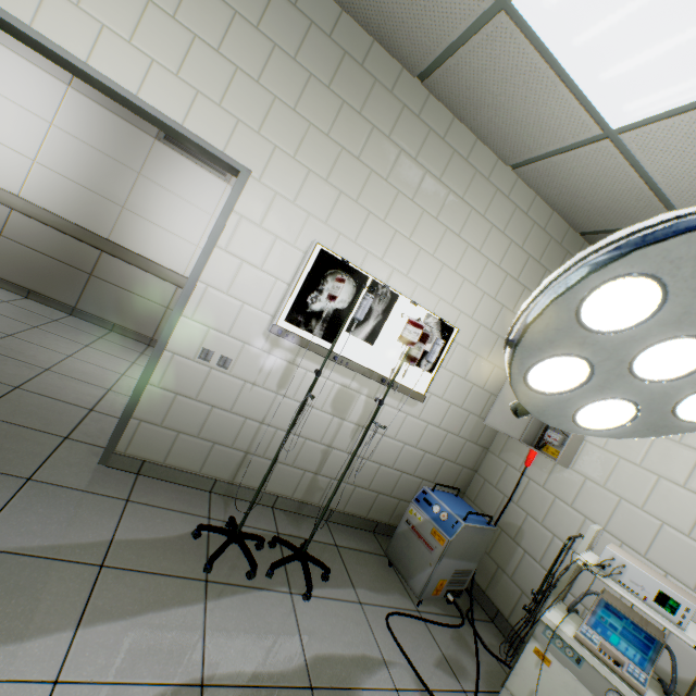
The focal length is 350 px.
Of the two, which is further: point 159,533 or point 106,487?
point 106,487

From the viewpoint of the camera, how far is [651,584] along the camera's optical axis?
1.58 m

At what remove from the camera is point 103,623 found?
141 centimetres

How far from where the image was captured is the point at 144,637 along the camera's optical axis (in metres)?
1.44

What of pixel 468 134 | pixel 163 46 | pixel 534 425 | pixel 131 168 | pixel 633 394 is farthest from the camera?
pixel 131 168

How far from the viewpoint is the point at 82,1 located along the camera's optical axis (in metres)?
1.79

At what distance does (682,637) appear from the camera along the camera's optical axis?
4.70 feet

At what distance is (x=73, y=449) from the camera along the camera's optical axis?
2279 mm

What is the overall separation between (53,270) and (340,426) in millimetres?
4472

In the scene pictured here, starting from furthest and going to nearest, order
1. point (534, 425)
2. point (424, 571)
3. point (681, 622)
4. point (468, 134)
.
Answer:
point (534, 425)
point (468, 134)
point (424, 571)
point (681, 622)

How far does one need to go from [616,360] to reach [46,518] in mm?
2435

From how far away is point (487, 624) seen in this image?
8.77 ft

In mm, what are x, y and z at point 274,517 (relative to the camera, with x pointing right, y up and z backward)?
(-559, -1287, -2648)

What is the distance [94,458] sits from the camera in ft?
7.54

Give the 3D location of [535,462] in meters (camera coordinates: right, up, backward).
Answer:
(1.61, -0.99, -2.99)

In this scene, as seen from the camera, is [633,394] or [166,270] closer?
[633,394]

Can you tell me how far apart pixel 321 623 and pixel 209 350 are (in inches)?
69.1

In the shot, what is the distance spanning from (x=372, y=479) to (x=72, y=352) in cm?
333

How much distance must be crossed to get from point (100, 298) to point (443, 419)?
4750 mm

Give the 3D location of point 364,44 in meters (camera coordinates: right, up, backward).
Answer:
(0.11, 1.99, -2.27)

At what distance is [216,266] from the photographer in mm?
2264

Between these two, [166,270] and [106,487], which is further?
[166,270]

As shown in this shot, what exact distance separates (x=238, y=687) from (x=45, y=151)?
576 cm
